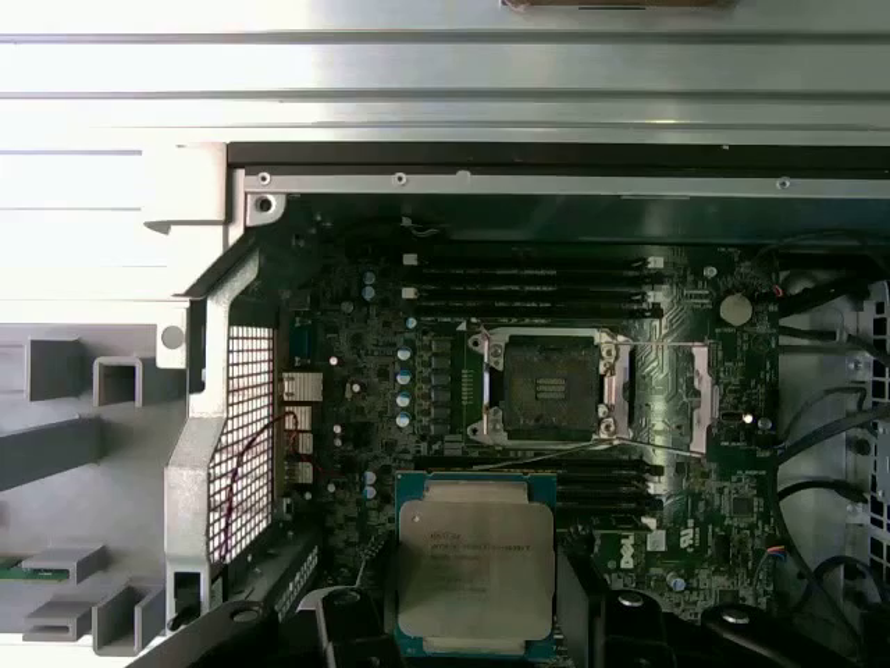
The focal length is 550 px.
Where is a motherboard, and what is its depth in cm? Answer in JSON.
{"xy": [613, 369], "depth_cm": 34.0}
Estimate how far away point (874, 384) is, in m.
0.346
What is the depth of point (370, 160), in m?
0.198
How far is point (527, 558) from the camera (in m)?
0.150
